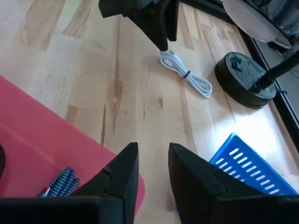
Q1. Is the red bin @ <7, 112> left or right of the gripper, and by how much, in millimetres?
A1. The left/right gap between the gripper fingers and the red bin @ <7, 112> measures 131 mm left.

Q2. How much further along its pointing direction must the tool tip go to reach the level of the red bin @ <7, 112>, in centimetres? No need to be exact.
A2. The fingertips would come level with the red bin @ <7, 112> after a forward move of 9 cm.

